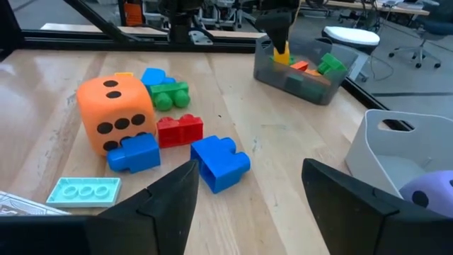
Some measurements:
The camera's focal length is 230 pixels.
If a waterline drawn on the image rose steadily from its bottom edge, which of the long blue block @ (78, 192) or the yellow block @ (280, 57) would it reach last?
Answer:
the yellow block
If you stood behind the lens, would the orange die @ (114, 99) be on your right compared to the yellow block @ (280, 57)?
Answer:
no
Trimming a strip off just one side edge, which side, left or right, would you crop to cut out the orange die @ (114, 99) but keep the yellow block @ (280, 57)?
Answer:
left
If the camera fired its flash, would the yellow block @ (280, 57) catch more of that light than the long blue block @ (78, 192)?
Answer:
no
